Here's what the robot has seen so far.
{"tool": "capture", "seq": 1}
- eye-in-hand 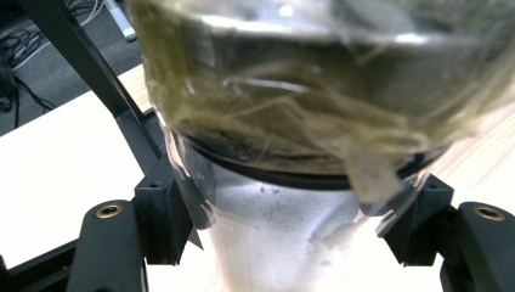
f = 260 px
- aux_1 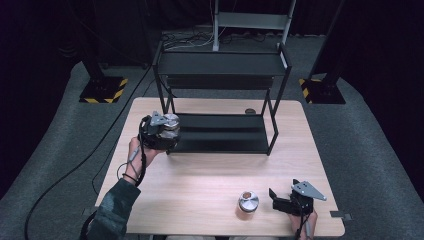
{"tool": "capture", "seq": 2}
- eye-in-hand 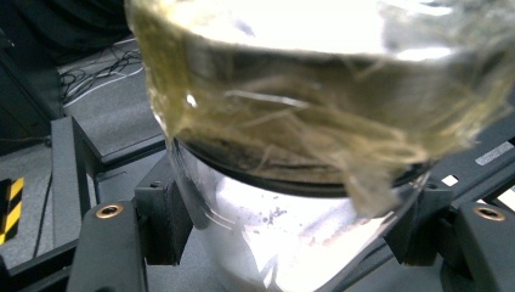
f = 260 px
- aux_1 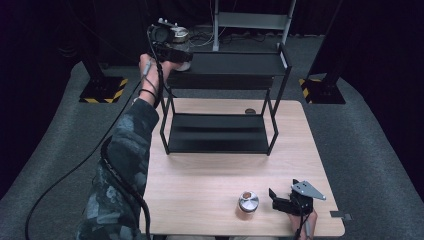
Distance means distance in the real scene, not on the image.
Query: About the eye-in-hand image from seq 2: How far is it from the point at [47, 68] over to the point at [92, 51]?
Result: About 15 in
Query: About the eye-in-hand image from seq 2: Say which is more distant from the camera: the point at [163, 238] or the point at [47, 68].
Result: The point at [47, 68]
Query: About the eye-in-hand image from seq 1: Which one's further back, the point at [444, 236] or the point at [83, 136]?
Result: The point at [83, 136]
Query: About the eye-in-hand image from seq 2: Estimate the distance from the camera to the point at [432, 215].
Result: About 3 in
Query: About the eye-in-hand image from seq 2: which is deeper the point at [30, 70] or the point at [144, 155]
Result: The point at [30, 70]
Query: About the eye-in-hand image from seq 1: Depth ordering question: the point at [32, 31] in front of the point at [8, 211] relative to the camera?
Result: No
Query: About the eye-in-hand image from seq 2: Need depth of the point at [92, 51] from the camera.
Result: About 73 in
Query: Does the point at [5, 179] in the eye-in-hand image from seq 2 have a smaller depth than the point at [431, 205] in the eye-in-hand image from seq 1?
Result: No
